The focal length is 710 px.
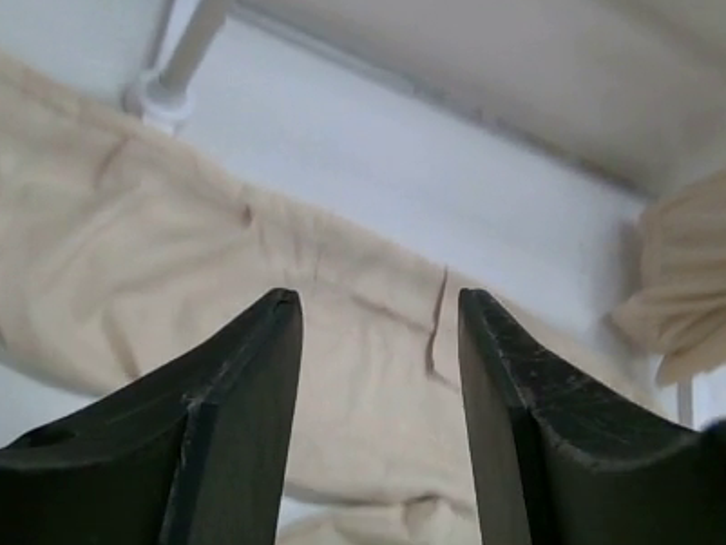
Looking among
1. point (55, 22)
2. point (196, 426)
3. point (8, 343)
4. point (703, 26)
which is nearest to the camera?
point (196, 426)

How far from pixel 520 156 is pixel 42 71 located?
1.825ft

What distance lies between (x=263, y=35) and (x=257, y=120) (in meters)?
0.116

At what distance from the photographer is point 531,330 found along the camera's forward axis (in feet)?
2.546

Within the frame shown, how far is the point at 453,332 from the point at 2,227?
413 mm

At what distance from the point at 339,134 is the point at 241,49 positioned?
136mm

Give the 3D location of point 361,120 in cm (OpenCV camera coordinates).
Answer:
(-0.2, -17.0, 78.5)

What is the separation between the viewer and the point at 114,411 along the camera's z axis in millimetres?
86

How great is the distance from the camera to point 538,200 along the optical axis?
879 millimetres

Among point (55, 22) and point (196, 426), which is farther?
point (55, 22)

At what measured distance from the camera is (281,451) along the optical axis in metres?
0.131

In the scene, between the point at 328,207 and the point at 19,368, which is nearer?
the point at 19,368

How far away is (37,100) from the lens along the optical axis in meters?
0.607

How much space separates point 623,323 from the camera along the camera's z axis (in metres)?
0.836

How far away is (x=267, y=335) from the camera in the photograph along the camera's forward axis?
4.55 inches

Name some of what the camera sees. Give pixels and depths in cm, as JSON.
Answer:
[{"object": "trousers", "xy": [40, 216], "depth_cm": 57.2}]

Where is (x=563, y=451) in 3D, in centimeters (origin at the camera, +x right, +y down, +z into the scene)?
(1.8, 1.6, 6.4)

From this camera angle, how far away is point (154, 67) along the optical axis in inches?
26.41
